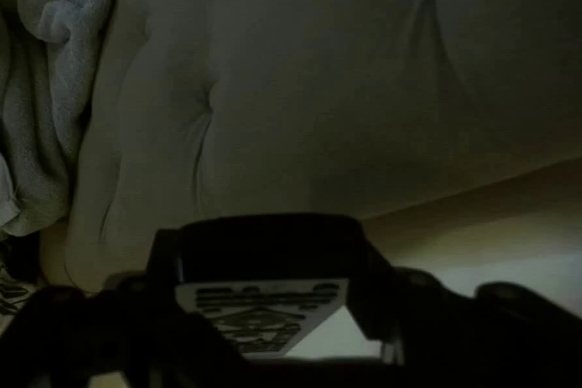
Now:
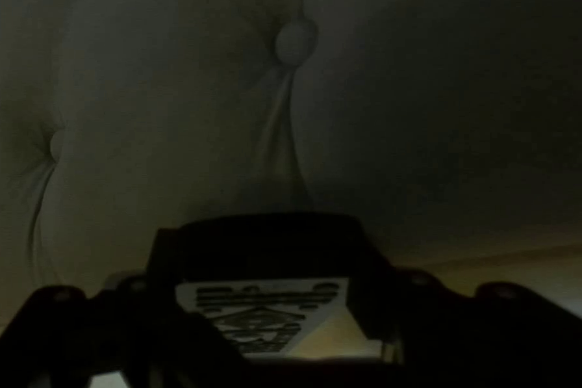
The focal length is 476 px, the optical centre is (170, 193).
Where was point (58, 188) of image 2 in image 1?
[215, 132]
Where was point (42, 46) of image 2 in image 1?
[198, 10]
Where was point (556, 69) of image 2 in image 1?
out of view
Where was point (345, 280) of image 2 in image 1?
on the gripper
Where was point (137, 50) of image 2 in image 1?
out of view
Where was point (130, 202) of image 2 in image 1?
[278, 130]
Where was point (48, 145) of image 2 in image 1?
[206, 97]
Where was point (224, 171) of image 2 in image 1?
[365, 80]
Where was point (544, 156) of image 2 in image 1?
out of view
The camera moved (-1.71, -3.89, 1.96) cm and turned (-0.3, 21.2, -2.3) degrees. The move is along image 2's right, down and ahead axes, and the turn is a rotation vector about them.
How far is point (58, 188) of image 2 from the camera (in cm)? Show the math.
Same point in image 1: (215, 132)
Lens distortion: small
Corrected for the turn = (215, 132) rotated by (0.3, -21.2, 2.3) degrees = (38, 126)
Disparity in y = 126 − 188 = -62 px
Pixels from centre = 126 − 193 = -67 px
Depth = (focal length × move down − pixels from centre × move ahead) / disparity = (476 × (-3.89) − (-67) × 1.96) / (-62) = (-1851.64 − (-131.32)) / (-62) = -1720.32 / (-62) = 27.7 cm
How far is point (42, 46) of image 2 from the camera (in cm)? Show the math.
Same point in image 1: (198, 10)
Lens distortion: small
Corrected for the turn = (198, 10) rotated by (0.3, -21.2, 2.3) degrees = (25, -4)
Disparity in y = -4 − 46 = -50 px
Pixels from centre = -4 − 193 = -197 px
Depth = (focal length × move down − pixels from centre × move ahead) / disparity = (476 × (-3.89) − (-197) × 1.96) / (-50) = (-1851.64 − (-386.12)) / (-50) = -1465.52 / (-50) = 29.3 cm
